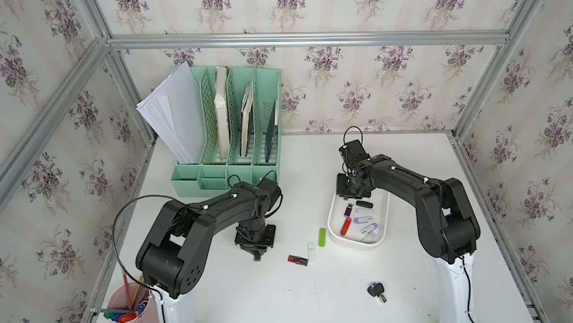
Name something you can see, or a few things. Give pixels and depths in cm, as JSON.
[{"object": "lilac white usb drive", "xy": [373, 227], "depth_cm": 97.1}, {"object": "red usb stick", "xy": [344, 230], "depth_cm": 96.0}, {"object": "red swivel usb drive", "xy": [301, 261], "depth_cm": 90.5}, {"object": "green desk file organizer", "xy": [240, 118], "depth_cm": 101.6}, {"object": "pink pen cup", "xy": [133, 309], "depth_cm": 77.3}, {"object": "brown edge book", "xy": [246, 113], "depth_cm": 99.9}]
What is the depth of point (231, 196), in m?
0.647
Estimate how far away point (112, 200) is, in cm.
102.1
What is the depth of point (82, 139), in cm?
89.7
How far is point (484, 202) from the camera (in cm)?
109.6
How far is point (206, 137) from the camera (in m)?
1.085
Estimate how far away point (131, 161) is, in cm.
113.0
